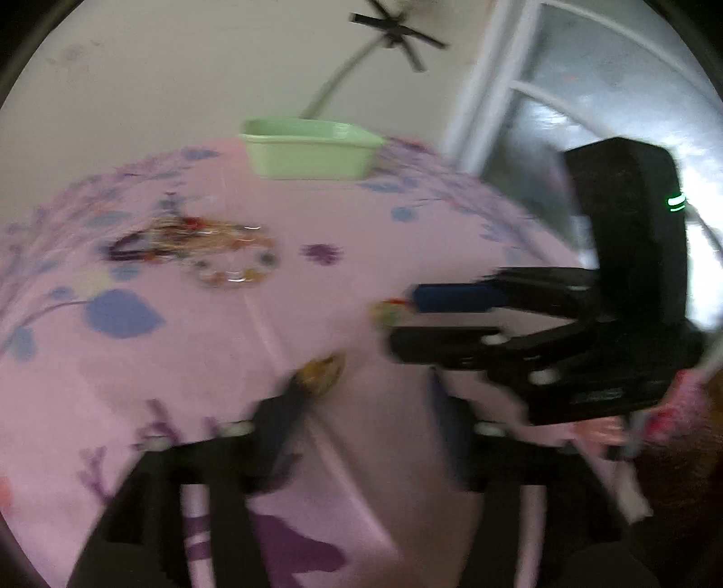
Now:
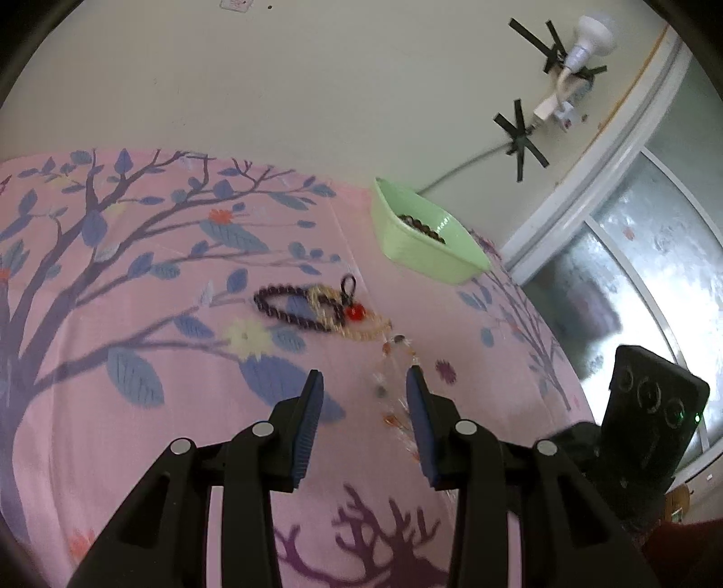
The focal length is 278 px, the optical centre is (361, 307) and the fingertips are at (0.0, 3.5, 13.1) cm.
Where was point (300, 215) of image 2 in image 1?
[173, 180]
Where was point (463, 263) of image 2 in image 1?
[345, 148]
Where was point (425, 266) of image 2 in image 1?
[307, 169]
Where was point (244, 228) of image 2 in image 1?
[118, 210]
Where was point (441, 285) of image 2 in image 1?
[337, 183]
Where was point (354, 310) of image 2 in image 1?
[193, 225]
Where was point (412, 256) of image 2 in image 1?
[287, 165]
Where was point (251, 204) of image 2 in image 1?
[131, 191]
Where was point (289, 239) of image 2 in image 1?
[156, 200]
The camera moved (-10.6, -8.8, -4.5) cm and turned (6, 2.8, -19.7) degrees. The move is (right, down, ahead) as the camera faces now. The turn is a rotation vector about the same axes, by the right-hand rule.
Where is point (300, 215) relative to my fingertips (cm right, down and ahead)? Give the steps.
Same point in image 1: (173, 180)
Lens distortion: too large to triangulate
Depth ~ 30.5 cm
Right of the camera ~ -7.1 cm
Down from the camera ~ -10.8 cm
From the fingertips = (right, down, depth) - fingertips = (-7.1, -10.8, 30.5) - (0.0, 3.5, 13.1) = (-7.1, -14.3, 17.4) cm
Is that point where the fingertips would close? no
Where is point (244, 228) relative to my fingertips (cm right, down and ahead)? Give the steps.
Same point in image 1: (118, 210)
Lens distortion: too large to triangulate
Depth ~ 24.1 cm
Right of the camera ~ -11.2 cm
Down from the camera ~ -7.6 cm
From the fingertips = (right, down, depth) - fingertips = (-11.2, -7.6, 24.1) - (0.0, 3.5, 13.1) = (-11.2, -11.1, 11.0) cm
Is that point where the fingertips would close? no
